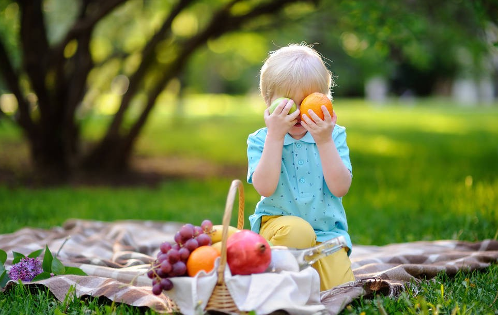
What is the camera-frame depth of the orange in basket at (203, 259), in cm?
222.7
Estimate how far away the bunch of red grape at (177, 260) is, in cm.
225.0
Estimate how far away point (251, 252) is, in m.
2.205
